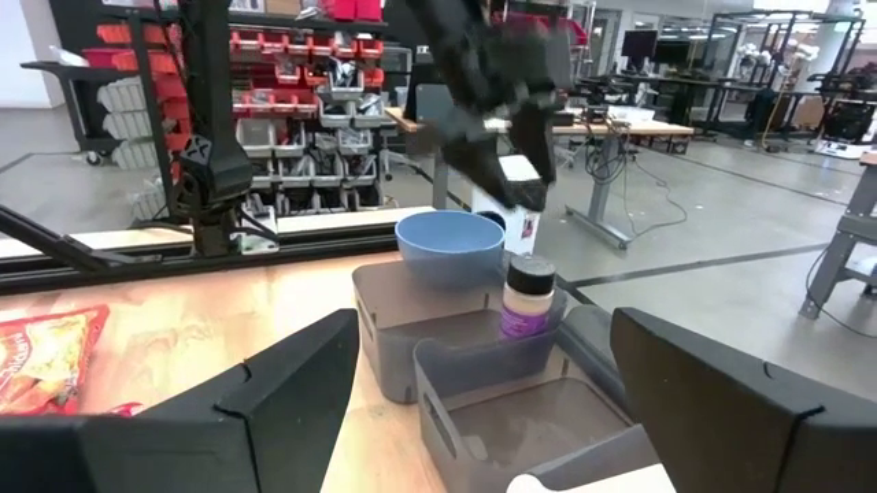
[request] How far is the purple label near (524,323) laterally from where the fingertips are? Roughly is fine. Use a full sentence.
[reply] Relative to the jaws, the side-to-side position of the purple label near (524,323) is 7 cm to the right.
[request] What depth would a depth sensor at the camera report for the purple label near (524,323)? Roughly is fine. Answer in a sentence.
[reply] The distance from the camera to the purple label near (524,323) comes out to 42 cm.
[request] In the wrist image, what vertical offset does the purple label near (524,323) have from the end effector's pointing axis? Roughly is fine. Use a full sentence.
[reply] In gripper coordinates, the vertical delta from the gripper's pointing axis to the purple label near (524,323) is 16 cm down.
